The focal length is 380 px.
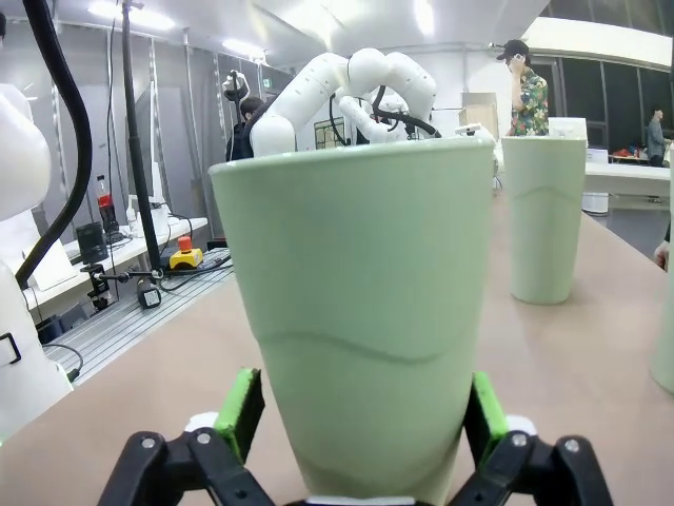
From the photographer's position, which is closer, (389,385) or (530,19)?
(389,385)

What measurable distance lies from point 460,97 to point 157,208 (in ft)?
17.24

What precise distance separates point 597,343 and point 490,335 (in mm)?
98

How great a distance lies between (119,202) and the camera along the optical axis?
10.936 feet

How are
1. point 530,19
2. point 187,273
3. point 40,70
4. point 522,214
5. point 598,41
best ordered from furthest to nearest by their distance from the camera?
point 598,41 → point 530,19 → point 40,70 → point 187,273 → point 522,214

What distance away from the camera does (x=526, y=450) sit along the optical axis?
80 mm

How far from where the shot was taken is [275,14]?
3.47 meters

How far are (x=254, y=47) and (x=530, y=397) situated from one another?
5341 millimetres

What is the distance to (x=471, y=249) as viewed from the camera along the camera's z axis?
79 mm

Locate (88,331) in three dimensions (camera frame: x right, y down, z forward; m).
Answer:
(-0.576, 0.151, 0.739)

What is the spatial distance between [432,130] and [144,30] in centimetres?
358.4

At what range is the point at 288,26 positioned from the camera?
3.86 meters

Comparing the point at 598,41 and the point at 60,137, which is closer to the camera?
the point at 60,137

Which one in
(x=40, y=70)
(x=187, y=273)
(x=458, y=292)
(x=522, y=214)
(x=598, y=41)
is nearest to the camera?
(x=458, y=292)

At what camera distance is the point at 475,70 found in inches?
193.38

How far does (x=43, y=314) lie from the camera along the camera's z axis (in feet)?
2.23

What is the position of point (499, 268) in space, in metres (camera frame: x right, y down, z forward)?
(0.208, 0.002, 0.452)

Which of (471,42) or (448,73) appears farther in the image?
(448,73)

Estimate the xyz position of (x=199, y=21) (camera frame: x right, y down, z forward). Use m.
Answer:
(-1.474, -2.633, 3.281)

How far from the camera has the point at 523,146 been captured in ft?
0.96

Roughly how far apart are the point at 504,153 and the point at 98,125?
12.757 feet

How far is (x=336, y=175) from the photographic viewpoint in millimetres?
65

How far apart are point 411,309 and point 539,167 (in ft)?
0.95
